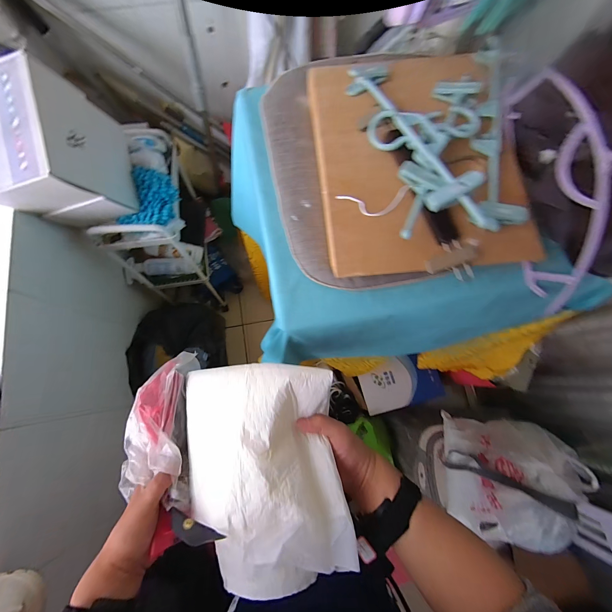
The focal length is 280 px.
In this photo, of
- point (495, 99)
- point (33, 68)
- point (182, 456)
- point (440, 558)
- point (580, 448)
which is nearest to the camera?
point (440, 558)

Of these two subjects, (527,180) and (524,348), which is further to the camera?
(524,348)

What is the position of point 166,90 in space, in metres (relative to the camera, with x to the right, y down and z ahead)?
(-0.393, -0.608, 0.801)

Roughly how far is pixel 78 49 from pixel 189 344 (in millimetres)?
823

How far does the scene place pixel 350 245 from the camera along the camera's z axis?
1.334 feet

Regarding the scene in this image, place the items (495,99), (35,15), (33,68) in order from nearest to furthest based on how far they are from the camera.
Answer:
1. (495,99)
2. (33,68)
3. (35,15)

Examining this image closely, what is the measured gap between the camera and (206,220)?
981 millimetres

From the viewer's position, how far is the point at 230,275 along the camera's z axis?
1.136 meters

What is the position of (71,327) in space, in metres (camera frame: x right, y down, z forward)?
(-0.509, 0.046, 0.615)

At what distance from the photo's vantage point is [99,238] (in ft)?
2.275

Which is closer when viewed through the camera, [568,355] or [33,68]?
[33,68]

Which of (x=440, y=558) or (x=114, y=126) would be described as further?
(x=114, y=126)

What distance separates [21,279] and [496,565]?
2.772 ft

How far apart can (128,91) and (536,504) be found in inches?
59.75

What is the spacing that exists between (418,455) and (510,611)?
0.690 metres

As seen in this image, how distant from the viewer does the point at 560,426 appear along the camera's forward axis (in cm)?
88.0

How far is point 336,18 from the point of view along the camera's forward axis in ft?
2.354

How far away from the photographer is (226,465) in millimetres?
312

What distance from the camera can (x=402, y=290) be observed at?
43.0 centimetres

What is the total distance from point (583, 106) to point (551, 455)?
2.452 ft

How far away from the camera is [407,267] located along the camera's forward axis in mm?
392

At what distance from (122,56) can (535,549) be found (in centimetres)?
162.2

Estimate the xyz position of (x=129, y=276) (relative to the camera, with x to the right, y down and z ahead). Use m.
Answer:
(-0.567, -0.094, 0.910)
